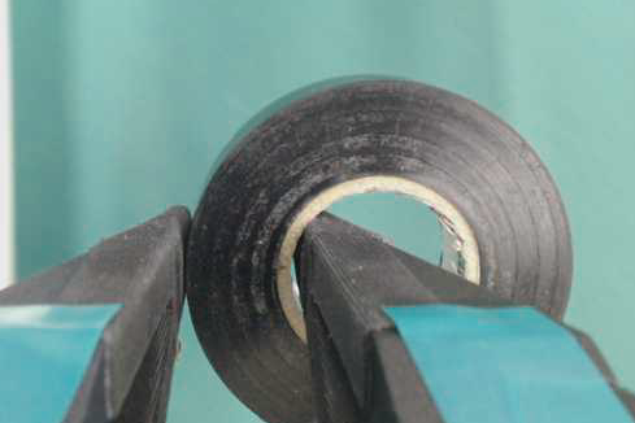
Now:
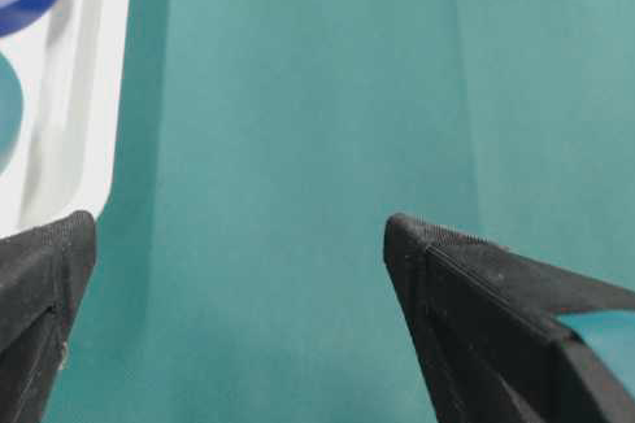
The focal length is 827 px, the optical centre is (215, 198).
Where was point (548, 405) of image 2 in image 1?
on the gripper
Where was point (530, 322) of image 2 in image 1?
on the gripper
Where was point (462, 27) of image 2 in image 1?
[505, 55]
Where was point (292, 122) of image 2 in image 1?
hidden
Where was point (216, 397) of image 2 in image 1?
out of view
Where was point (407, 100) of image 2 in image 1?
hidden
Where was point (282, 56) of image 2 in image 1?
[239, 120]
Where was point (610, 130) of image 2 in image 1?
out of view
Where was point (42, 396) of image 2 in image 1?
on the gripper
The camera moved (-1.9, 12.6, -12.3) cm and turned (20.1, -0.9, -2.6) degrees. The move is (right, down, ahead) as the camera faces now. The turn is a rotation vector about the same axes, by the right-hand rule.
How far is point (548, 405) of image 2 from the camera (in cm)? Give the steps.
In image 1: it moves with the camera, so can't triangulate
Depth by eye ~ 9.6 cm
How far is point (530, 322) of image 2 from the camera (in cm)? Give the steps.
In image 1: it moves with the camera, so can't triangulate
Depth by eye ~ 10.1 cm
